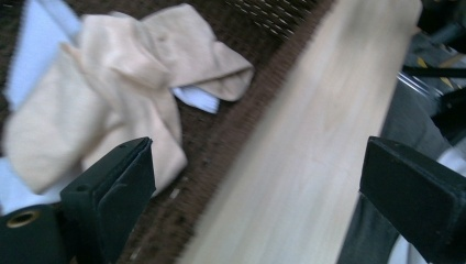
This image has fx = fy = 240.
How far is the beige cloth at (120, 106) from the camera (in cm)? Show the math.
Actual size ≈ 18.2 cm
Opposite edges: (74, 164), (197, 13)
Apparent size = sqrt((197 - 74)^2 + (164 - 13)^2) = 195 px
Distance from the camera = focal length * actual size / apparent size = 240 * 18.2 / 195 = 22.4 cm
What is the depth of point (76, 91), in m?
0.199
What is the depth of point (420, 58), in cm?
122.9
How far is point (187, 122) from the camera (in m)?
0.245
